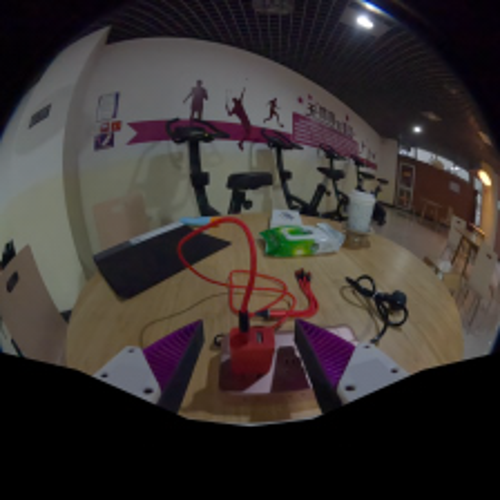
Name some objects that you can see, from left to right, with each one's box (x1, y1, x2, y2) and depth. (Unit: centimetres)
1. black folder: [94, 223, 230, 299]; 37.9 cm
2. wooden chair: [94, 192, 150, 250]; 102.7 cm
3. exercise bike: [165, 118, 272, 217]; 130.4 cm
4. red charging cable: [176, 217, 319, 330]; 36.7 cm
5. exercise bike: [261, 129, 344, 219]; 189.9 cm
6. green wet wipes pack: [261, 223, 344, 257]; 46.3 cm
7. exercise bike: [317, 143, 348, 221]; 311.6 cm
8. black power cable: [346, 275, 408, 344]; 27.6 cm
9. exercise bike: [350, 154, 388, 225]; 260.0 cm

